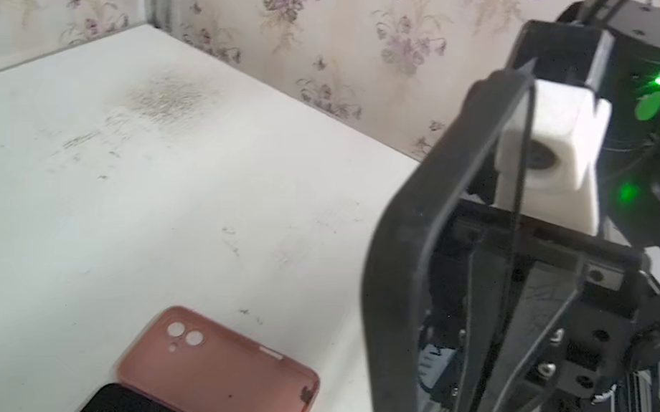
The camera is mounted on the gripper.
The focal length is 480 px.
Depth of the pink case @ [219, 376] from the viewer? Round it. Say it as you would aloud.
Forty-three centimetres.
between pixel [67, 200] and pixel [265, 362] which is further from camera
Pixel [67, 200].
Determine whether pixel [142, 319] is positioned at a distance of less than 33 centimetres from the camera.
Nope.
Camera-to-pixel [140, 274] range? Round it. Say it as you would aloud.
Forty-nine centimetres.
